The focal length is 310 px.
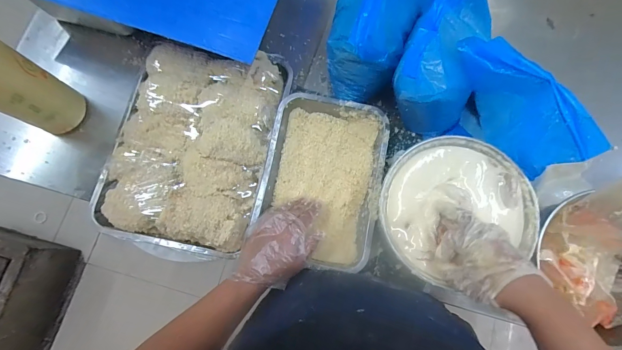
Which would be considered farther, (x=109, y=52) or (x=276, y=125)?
(x=109, y=52)

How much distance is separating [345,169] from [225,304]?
30.8cm

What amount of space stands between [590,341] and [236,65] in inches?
24.32

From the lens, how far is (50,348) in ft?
4.264

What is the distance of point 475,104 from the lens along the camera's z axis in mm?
617

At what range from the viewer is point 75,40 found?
2.212 feet

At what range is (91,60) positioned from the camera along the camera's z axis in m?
0.671

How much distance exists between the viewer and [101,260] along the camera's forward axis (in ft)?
4.485

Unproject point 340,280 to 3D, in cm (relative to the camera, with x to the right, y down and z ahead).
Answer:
(3.8, 13.7, 40.1)

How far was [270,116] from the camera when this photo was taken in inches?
22.87

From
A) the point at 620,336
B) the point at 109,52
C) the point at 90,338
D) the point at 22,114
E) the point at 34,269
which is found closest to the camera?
the point at 620,336

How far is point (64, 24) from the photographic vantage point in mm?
670

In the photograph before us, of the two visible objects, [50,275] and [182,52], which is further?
[50,275]

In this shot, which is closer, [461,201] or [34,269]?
[461,201]

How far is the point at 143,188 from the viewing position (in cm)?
53.1

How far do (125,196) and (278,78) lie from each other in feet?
1.112

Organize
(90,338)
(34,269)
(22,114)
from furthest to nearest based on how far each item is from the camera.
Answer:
(90,338)
(34,269)
(22,114)

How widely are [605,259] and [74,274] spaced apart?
5.662 ft

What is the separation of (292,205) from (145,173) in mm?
253

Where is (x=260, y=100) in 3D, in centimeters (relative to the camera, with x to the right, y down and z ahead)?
(-9.1, -13.6, 57.8)

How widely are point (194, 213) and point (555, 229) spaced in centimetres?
57.6

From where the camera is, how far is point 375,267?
56.1cm

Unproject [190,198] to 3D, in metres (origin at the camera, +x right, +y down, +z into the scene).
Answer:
(-0.194, 0.039, 0.510)
